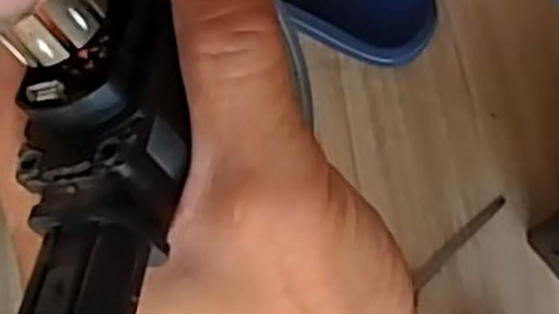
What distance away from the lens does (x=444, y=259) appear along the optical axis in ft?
2.365

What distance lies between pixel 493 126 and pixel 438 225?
0.339 ft

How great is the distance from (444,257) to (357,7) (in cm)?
22.4

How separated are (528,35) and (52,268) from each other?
2.148 feet

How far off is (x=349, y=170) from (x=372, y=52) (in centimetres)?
10.4

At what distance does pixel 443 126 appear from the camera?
745mm

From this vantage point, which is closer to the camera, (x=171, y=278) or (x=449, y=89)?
(x=171, y=278)

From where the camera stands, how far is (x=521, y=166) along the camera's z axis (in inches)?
29.23

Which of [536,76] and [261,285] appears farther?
[536,76]

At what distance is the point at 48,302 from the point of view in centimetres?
15.6

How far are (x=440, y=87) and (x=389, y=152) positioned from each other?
84 millimetres

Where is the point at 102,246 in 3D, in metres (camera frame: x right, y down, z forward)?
(-0.034, 0.017, 0.160)

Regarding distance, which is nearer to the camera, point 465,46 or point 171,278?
point 171,278

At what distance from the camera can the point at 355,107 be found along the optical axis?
0.743m

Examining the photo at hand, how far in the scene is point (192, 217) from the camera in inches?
7.07

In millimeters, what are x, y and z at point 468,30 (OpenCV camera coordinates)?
(169, -114, 753)

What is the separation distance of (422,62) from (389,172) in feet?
0.352

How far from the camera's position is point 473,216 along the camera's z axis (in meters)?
0.730

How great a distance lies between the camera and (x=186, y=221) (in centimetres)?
18.0

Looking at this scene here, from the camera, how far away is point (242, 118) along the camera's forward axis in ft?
0.562

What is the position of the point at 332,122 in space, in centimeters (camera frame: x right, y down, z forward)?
(4.6, -3.1, 74.1)
